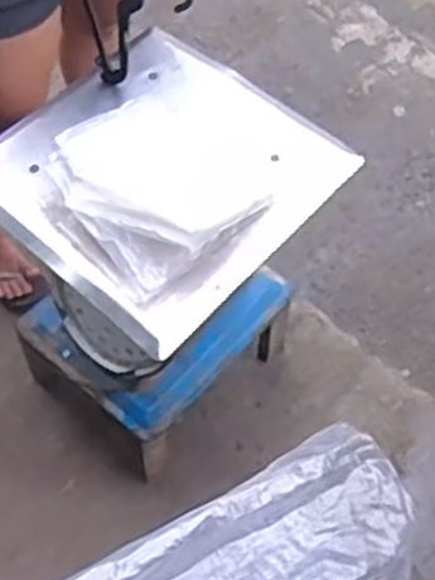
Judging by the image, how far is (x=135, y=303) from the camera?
1.009m

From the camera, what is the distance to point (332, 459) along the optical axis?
536 mm

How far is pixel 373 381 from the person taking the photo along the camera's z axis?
1.495m

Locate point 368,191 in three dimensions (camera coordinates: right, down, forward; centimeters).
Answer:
(32.8, -21.5, 193.7)

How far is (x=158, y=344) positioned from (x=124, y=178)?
0.208 meters

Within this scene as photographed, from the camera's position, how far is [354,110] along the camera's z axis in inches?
81.63

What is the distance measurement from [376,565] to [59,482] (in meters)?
1.000

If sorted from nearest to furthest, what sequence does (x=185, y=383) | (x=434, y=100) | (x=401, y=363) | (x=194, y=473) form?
(x=185, y=383), (x=194, y=473), (x=401, y=363), (x=434, y=100)

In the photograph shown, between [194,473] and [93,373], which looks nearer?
[93,373]

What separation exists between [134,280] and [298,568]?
1.792 feet

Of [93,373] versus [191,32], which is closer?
[93,373]

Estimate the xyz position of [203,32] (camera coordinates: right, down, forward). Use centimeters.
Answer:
(-3.5, -64.7, 220.9)

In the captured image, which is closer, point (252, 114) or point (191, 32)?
point (252, 114)

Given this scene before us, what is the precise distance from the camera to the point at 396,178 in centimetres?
195.4

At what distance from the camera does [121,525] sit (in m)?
1.405

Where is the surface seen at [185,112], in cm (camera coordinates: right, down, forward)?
(-4.1, -23.2, 115.2)

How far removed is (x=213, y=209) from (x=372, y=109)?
43.13 inches

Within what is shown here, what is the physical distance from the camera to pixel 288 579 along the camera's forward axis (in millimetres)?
495

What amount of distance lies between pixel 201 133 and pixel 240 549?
71.6 centimetres

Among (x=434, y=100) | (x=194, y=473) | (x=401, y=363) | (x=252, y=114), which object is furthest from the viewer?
(x=434, y=100)

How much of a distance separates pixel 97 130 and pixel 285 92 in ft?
3.801

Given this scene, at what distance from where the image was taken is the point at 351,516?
0.524m

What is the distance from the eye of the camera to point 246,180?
1107mm
